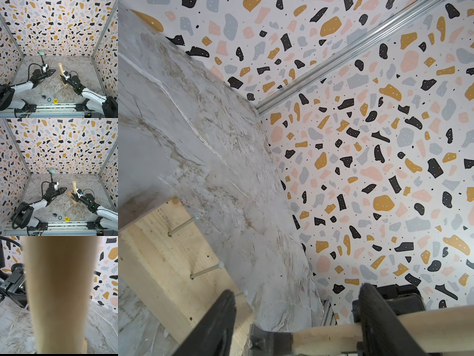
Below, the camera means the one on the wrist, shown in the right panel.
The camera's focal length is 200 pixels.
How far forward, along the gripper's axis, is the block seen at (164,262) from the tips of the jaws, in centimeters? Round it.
9 centimeters or so.
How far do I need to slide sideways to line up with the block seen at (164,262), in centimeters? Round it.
Maybe 13 centimeters to the left.
